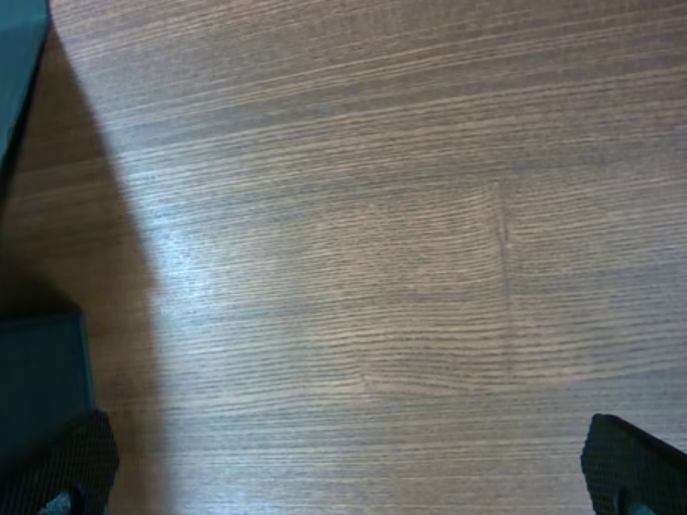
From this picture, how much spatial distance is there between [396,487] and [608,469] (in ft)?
0.611

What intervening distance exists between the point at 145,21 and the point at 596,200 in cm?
25.3

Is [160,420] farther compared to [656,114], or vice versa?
[160,420]

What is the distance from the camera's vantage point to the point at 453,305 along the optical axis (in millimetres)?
242

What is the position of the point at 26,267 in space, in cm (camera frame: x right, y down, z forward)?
(-18.6, 0.6, 28.5)

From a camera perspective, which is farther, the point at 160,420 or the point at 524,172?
the point at 160,420

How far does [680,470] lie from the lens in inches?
2.69

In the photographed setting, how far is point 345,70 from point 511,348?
0.163 meters

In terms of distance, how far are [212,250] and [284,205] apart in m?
0.047

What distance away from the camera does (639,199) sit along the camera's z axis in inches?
8.84

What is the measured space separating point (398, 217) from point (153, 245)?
0.136m

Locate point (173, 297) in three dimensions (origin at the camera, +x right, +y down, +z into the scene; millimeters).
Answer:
(-94, 22, 269)

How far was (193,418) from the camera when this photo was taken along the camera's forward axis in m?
0.270

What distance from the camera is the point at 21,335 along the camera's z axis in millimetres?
238

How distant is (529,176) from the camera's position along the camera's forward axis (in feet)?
0.764

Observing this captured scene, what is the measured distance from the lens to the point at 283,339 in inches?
10.18

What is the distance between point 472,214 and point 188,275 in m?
0.154

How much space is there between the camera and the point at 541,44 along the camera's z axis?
22.9cm

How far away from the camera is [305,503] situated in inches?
10.27

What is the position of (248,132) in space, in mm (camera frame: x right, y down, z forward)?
(-50, -66, 257)

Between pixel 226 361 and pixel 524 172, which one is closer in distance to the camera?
pixel 524 172
